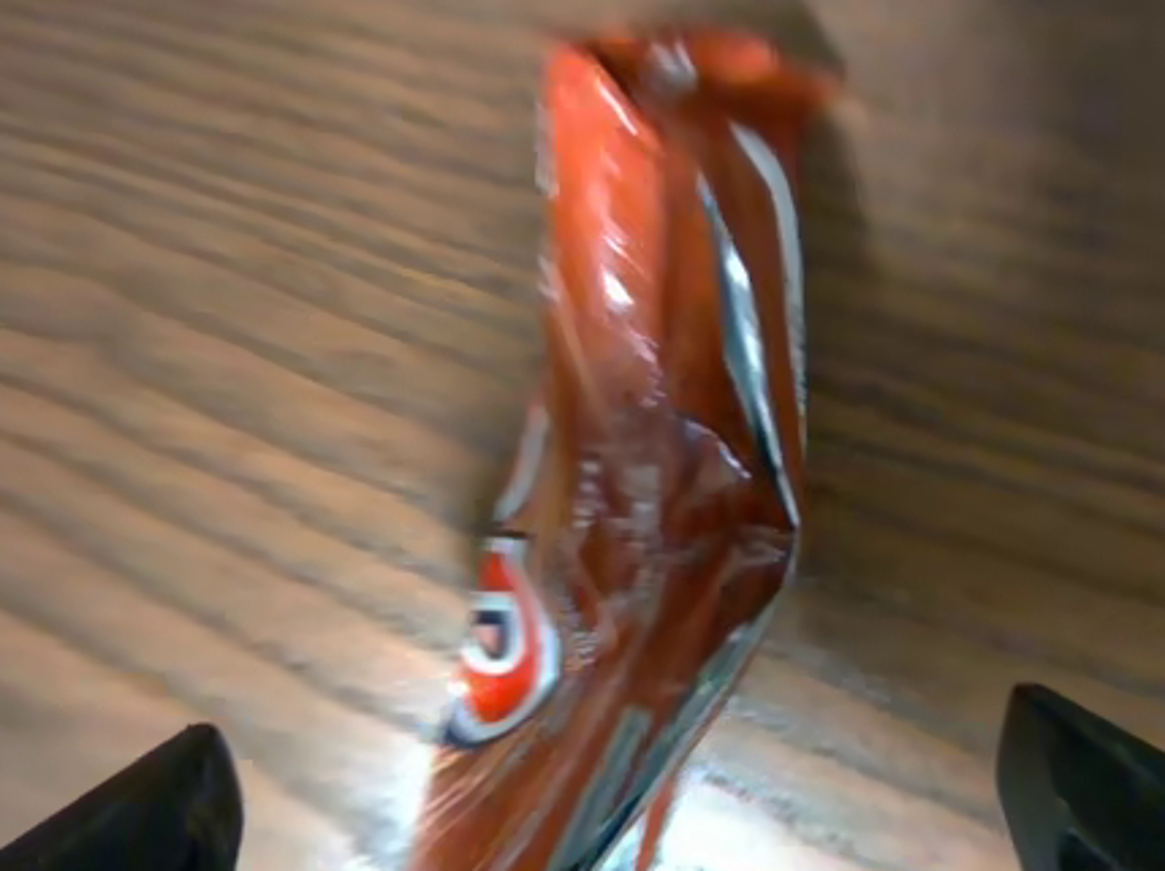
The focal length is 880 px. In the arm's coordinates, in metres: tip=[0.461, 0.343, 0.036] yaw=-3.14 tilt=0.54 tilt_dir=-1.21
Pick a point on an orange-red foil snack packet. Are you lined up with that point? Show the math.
Orange-red foil snack packet: at (650, 506)
Going straight down, the gripper lands at: (603, 768)
Gap right in the picture ≈ 0.005 m
Gap up in the picture ≈ 0.031 m
Picture right, in the arm's axes = (cos(yaw), sin(yaw)) = (cos(-3.14), sin(-3.14)) = (-1.000, -0.002)
Picture up, in the arm's axes = (-sin(yaw), cos(yaw)) = (0.002, -1.000)
Move = gap right × picture right + gap up × picture up = 0.005 × (-1.000, -0.002) + 0.031 × (0.002, -1.000) = (-0.005, -0.031) m
Target = tip + move = (0.461, 0.343) + (-0.005, -0.031) = (0.456, 0.312) m
Length of the move = √((-0.005)² + (-0.031)²) = 0.031 m
Lined up (within 0.02 m)? 0.031 ≥ 0.02, so no
